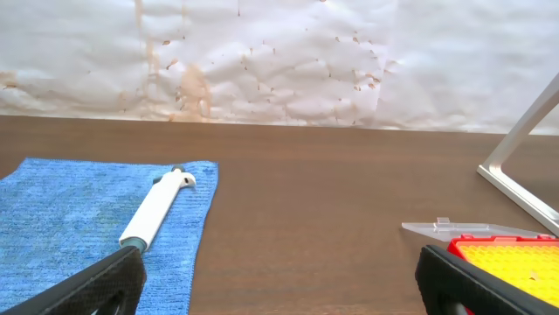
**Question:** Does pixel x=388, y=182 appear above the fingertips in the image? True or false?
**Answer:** true

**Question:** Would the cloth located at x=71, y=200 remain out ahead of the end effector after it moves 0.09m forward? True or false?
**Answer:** true

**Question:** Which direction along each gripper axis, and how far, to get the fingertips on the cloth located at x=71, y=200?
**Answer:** left 0.275m; down 0.136m; forward 0.211m

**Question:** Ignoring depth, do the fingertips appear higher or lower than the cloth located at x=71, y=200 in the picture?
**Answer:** lower

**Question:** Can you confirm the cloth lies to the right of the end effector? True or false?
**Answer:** false

